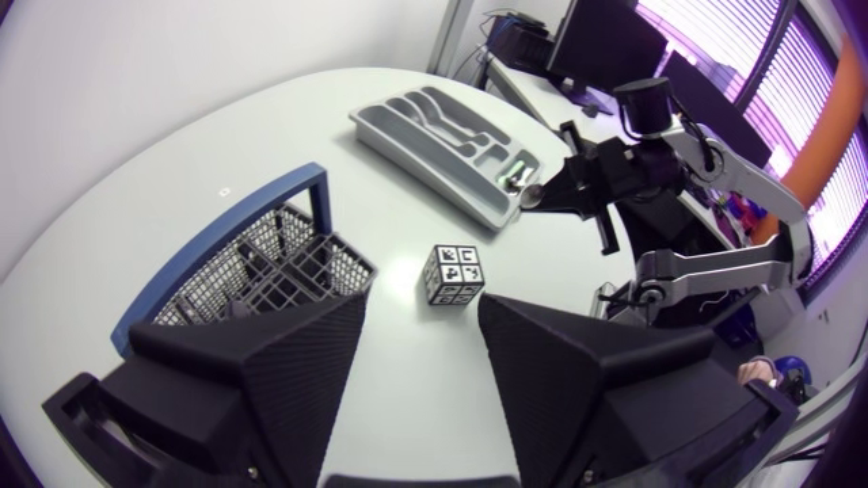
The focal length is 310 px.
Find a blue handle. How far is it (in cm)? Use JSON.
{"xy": [305, 178], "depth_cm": 21.6}
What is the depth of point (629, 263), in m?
0.58
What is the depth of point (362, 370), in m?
0.33
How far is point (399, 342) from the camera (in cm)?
36.4
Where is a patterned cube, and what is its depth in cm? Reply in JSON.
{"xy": [453, 277], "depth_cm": 37.7}
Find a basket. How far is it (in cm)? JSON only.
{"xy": [266, 262], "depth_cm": 26.9}
